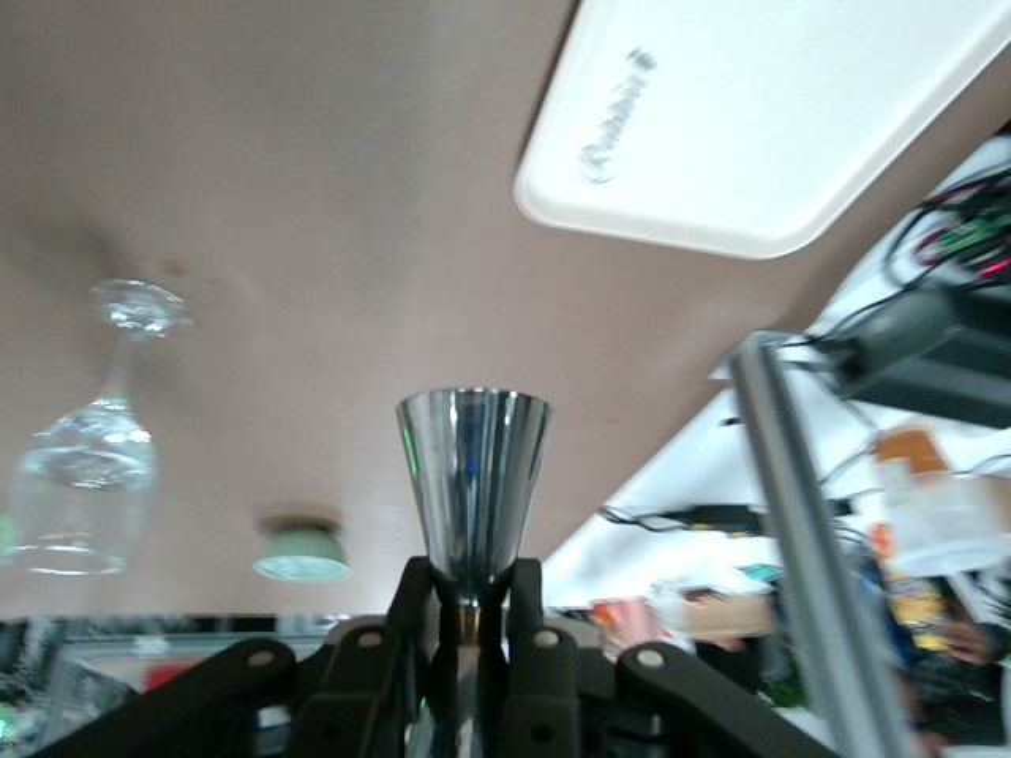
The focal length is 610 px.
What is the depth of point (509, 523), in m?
0.143
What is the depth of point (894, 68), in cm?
33.2
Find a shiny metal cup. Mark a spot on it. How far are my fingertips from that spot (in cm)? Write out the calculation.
Where the fingertips would meet: pixel (472, 617), depth ≈ 16.4 cm
Shiny metal cup: pixel (476, 441), depth ≈ 14.2 cm
Ahead = object depth − fingertip depth = 14.2 − 16.4 = -2.2 cm
Right of the fingertips ≈ 0.2 cm
Down from the fingertips ≈ -4.9 cm
Distance = √(ahead² + right² + down²) = √((-2.2)² + 0.2² + (-4.9)²) = 5.4 cm
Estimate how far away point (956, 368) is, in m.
0.527
